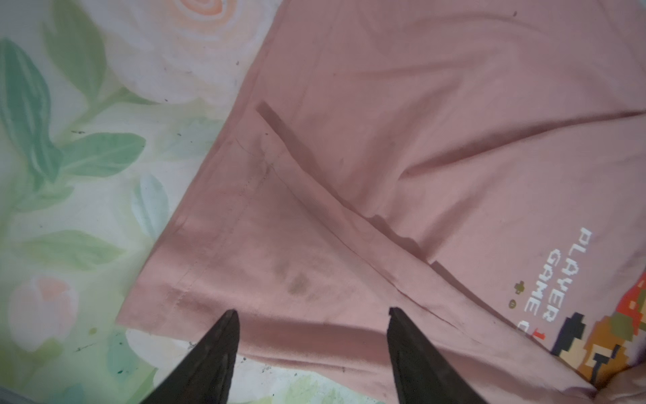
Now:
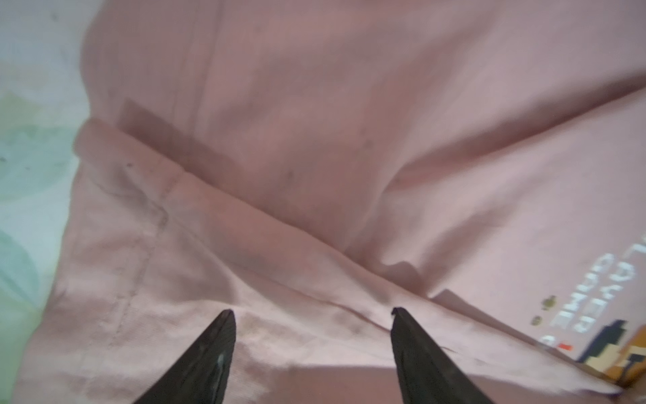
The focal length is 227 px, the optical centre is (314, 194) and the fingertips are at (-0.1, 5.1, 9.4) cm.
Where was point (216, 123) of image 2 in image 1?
[304, 122]
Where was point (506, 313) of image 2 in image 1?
[488, 294]
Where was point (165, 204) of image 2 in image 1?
[275, 162]
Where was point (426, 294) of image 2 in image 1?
[427, 260]
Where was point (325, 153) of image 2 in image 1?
[364, 149]
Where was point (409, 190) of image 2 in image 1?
[416, 179]
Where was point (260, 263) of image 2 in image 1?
[324, 214]
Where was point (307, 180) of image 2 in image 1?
[352, 165]
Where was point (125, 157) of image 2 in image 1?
[265, 129]
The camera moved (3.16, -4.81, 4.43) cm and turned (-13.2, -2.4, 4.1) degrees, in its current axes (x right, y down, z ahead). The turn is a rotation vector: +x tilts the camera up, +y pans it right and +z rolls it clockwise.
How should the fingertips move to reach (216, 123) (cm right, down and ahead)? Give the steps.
In image 1: (304, 122)
Lens distortion: small
Corrected for the turn = (304, 122) rotated by (13.2, 2.4, -4.1) degrees = (305, 60)
Disparity in x = 305 - 216 = 89 px
Pixels from centre = 305 - 314 = -9 px
Depth = (focal length * move right - pixels from centre * move ahead) / disparity = (227 * 3.16 - (-9) * 4.43) / 89 = (717.32 - (-39.87)) / 89 = 757.19 / 89 = 8.5 cm
Right of the camera ≈ -3.7 cm
Down from the camera ≈ -2.5 cm
From the fingertips = (right, down, depth) - fingertips = (-3.7, -2.5, 8.5) - (-0.1, 5.1, 9.4) = (-3.6, -7.6, -0.9) cm
If I closed now, would that point be between the fingertips? no
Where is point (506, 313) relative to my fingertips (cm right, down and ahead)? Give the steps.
In image 1: (488, 294)
Lens distortion: small
Corrected for the turn = (488, 294) rotated by (13.2, 2.4, -4.1) degrees = (496, 226)
Disparity in y = 226 - 313 = -87 px
Pixels from centre = 226 - 194 = 32 px
Depth = (focal length * move down - pixels from centre * move ahead) / disparity = (227 * (-4.81) - 32 * 4.43) / (-87) = (-1091.87 - 141.76) / (-87) = -1233.63 / (-87) = 14.2 cm
Right of the camera ≈ 12.1 cm
Down from the camera ≈ 6.9 cm
From the fingertips = (right, down, depth) - fingertips = (12.1, 6.9, 14.2) - (-0.1, 5.1, 9.4) = (12.2, 1.8, 4.8) cm
If I closed now, would that point be between the fingertips? no
